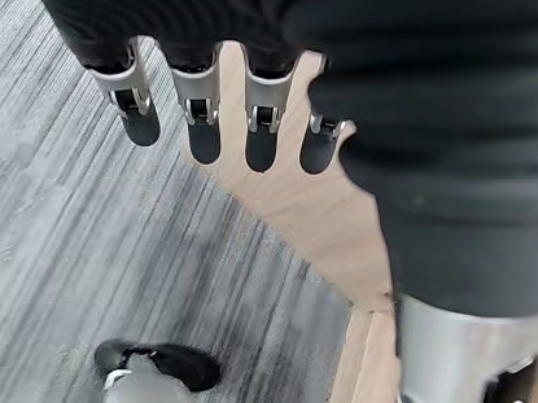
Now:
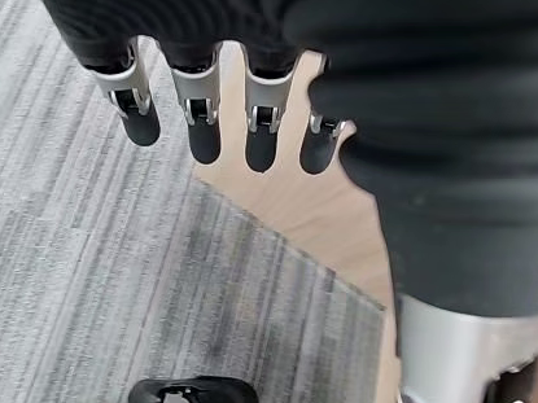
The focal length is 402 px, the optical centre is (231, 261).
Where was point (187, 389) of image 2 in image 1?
[153, 352]
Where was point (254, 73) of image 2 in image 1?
on the gripper
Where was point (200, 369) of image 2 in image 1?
[168, 337]
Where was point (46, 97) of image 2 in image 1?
[46, 54]
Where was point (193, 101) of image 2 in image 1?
on the gripper
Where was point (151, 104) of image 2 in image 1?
on the gripper
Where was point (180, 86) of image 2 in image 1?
on the gripper
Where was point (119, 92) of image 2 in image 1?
on the gripper
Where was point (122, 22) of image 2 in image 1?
on the gripper
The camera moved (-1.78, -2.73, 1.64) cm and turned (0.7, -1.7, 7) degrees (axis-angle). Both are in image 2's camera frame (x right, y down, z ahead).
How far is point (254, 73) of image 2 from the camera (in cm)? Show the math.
Match in image 1: it moves with the camera, so can't triangulate
Depth ≈ 12.5 cm
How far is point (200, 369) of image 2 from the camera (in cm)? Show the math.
Match in image 1: (168, 337)
Lens distortion: small
With the camera's turn undone = (168, 337) rotated by (-0.7, 1.7, -7) degrees = (190, 348)
Disparity in y = 348 − 369 = -21 px
Pixels from centre = 348 − 261 = 87 px
Depth = (focal length × move down − pixels from centre × move ahead) / disparity = (402 × (-2.73) − 87 × 1.64) / (-21) = (-1097.46 − 142.68) / (-21) = -1240.14 / (-21) = 59.1 cm
